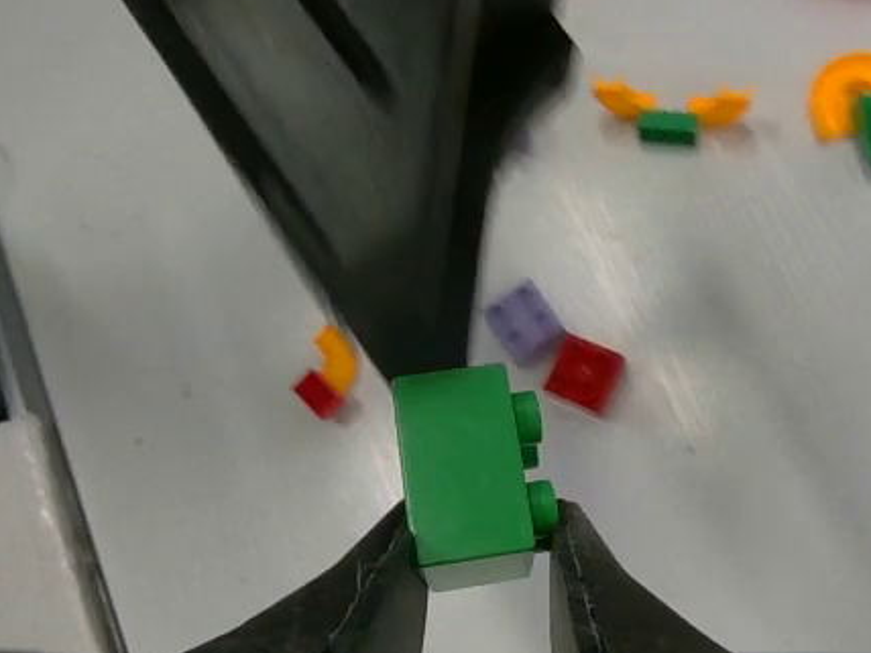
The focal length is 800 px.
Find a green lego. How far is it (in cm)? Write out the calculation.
Position in the image: (467, 434)
Opposite edges: (403, 486), (524, 469)
Apparent size = sqrt((524 - 403)**2 + (486 - 469)**2) = 122 px
Physical size ~ 1.9 cm
Distance = focal length * physical size / apparent size = 800 * 1.9 / 122 = 12.5 cm
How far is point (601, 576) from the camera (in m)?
0.104
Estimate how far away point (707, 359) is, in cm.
40.0
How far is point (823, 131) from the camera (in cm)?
40.5
